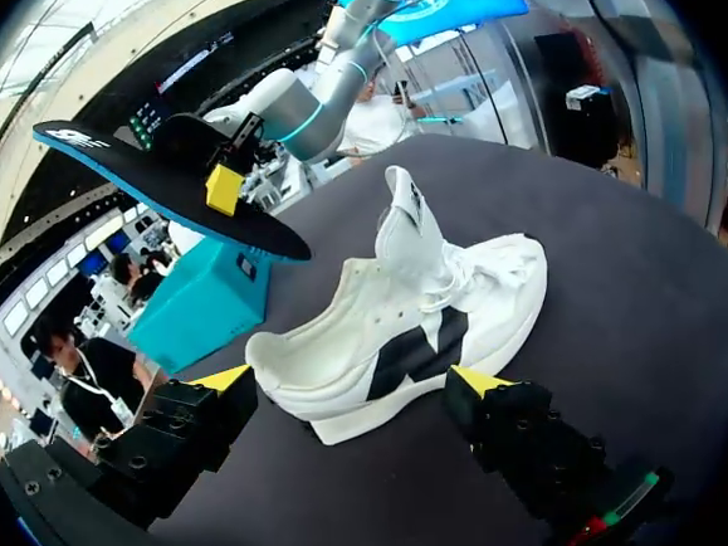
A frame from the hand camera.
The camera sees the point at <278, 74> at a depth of 26.9 centimetres.
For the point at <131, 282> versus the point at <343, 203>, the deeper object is the point at <131, 282>.
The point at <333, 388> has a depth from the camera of 17.7 centimetres.
